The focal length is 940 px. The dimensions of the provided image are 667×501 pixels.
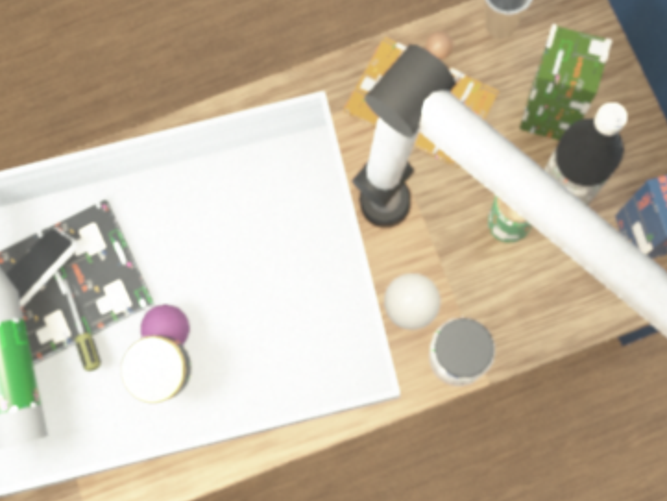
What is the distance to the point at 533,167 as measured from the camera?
781 millimetres

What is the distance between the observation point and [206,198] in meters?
1.32

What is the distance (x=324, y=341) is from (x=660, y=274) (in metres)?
0.58

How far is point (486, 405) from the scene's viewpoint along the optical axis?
199.6 centimetres

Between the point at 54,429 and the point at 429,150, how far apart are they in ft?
2.09

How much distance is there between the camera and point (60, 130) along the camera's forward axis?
2191 millimetres

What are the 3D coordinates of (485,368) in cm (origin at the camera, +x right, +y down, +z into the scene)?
(17.9, 14.0, 111.1)

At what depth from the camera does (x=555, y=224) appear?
2.552ft

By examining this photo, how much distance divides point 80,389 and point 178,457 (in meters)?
0.16

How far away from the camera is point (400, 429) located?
2000 mm

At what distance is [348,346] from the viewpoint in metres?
1.27

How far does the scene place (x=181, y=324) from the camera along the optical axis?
1239 millimetres

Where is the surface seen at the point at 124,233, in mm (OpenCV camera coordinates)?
(-293, -24, 1324)

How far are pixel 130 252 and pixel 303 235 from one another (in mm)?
244

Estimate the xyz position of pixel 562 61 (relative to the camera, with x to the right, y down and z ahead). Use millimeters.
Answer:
(276, -227, 1118)

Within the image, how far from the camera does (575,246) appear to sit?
0.78 meters
